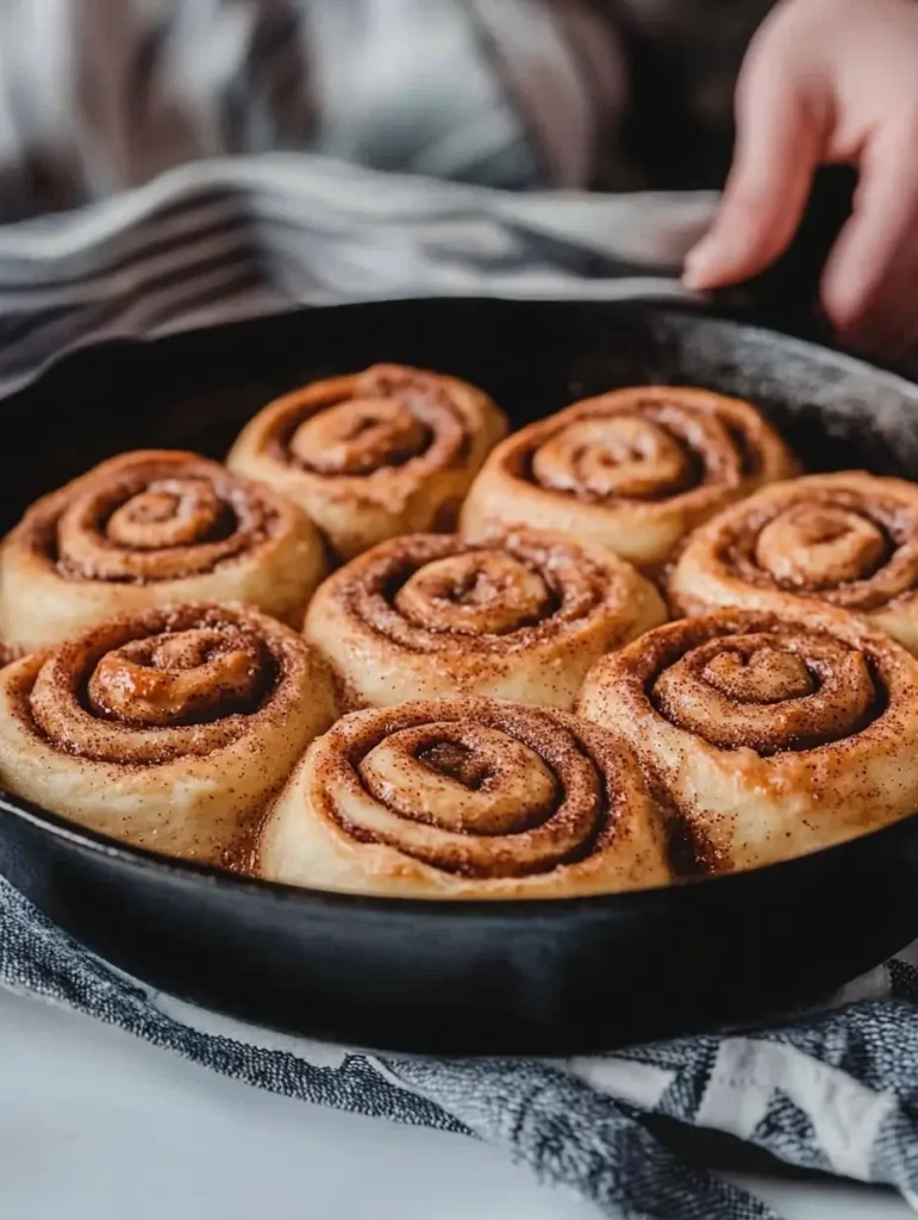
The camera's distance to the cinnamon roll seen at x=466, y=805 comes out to 487 millimeters.
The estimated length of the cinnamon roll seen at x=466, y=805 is 80 millimeters.
